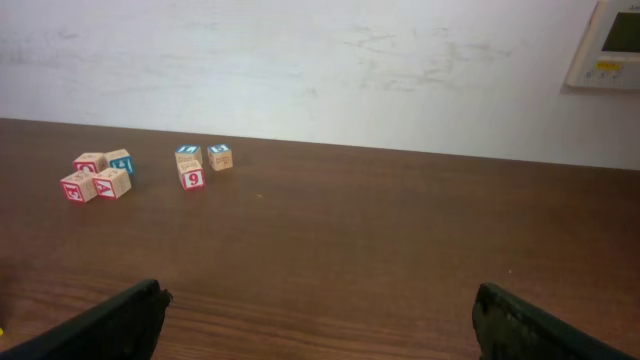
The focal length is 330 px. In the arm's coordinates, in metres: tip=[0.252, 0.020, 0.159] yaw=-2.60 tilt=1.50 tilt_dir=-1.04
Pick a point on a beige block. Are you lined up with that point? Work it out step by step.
Beige block: pixel (78, 188)
Going straight down, the gripper lands: below the picture
Gap right in the picture ≈ -0.305 m
Gap up in the picture ≈ 0.292 m
Picture right, in the arm's axes = (cos(yaw), sin(yaw)) = (cos(-2.60), sin(-2.60)) = (-0.857, -0.516)
Picture up, in the arm's axes = (-sin(yaw), cos(yaw)) = (0.516, -0.857)
Move = gap right × picture right + gap up × picture up = -0.305 × (-0.857, -0.516) + 0.292 × (0.516, -0.857) = (0.412, -0.093) m
Goal = tip + move = (0.252, 0.020) + (0.412, -0.093) = (0.664, -0.073) m
Distance to move = √(0.412² + (-0.093)²) = 0.422 m
Lined up (within 0.02 m)? 0.422 ≥ 0.02, so no
